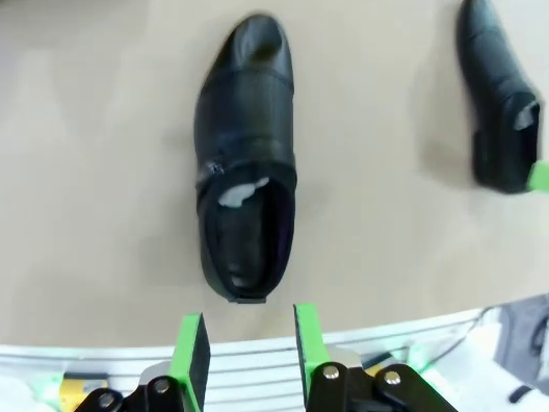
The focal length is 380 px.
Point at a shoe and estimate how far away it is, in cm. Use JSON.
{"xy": [242, 125], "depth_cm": 30.3}
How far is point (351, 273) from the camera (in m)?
0.42
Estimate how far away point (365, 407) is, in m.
0.09
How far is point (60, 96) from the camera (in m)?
0.33
